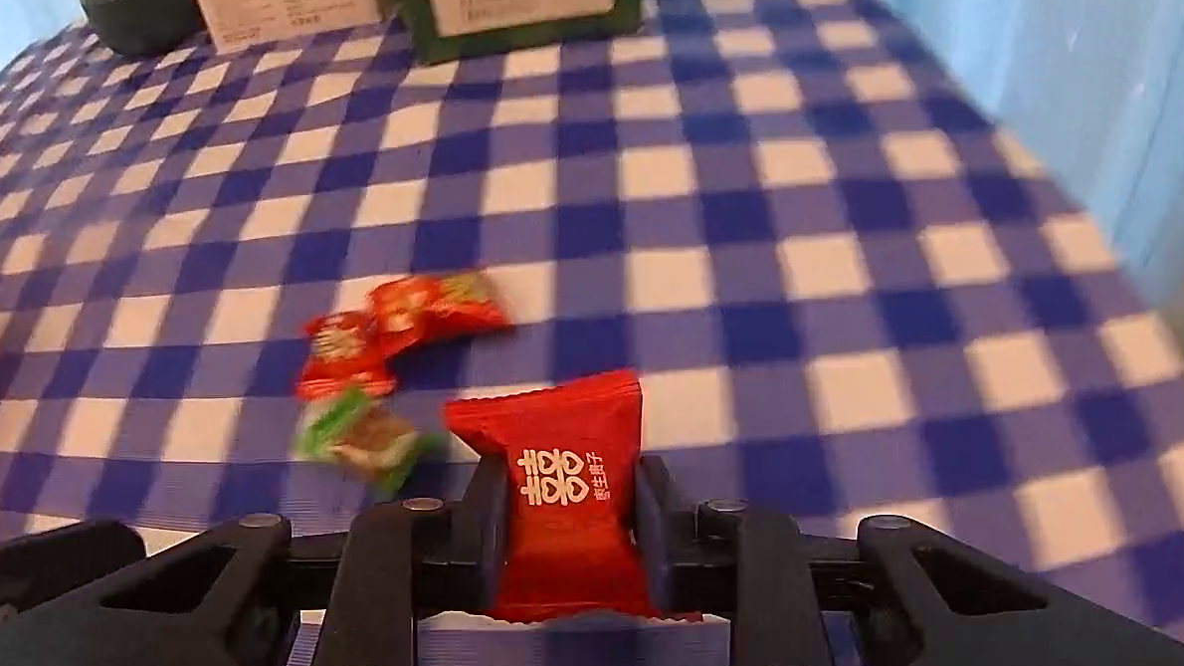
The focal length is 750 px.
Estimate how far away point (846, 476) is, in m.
0.20
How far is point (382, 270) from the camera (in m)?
0.28
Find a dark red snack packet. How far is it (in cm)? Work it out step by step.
Location: (343, 353)
Endpoints: (342, 312), (345, 387)
Span in pixels = sqrt((345 - 342)^2 + (387 - 312)^2) = 75 px
Real span ≈ 2.5 cm
Distance from the camera = focal length * real span / span in pixels = 750 * 2.5 / 75 = 25.0 cm
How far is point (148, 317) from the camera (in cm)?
28.1
